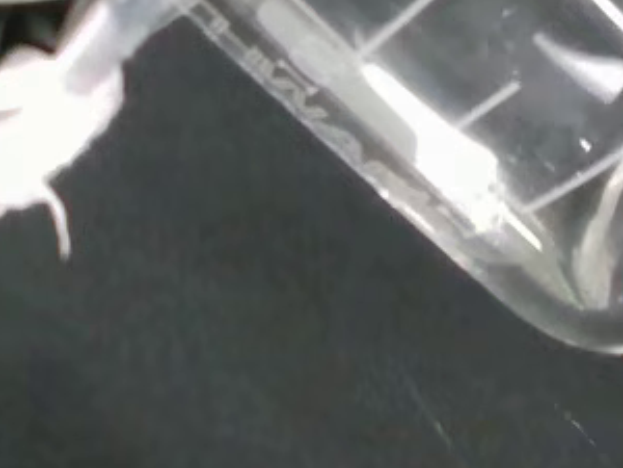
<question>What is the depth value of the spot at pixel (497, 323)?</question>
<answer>Close to 28.5 cm.</answer>
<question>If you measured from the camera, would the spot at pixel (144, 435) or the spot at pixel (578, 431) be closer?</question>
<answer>The spot at pixel (144, 435).</answer>
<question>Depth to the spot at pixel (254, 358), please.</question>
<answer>About 25.8 cm.</answer>
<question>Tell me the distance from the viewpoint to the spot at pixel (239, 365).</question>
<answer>Around 25.6 cm.</answer>
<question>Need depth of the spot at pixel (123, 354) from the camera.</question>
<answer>24.6 cm from the camera.</answer>
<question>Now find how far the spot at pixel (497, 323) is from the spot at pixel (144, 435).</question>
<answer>Estimated: 8.7 cm.</answer>
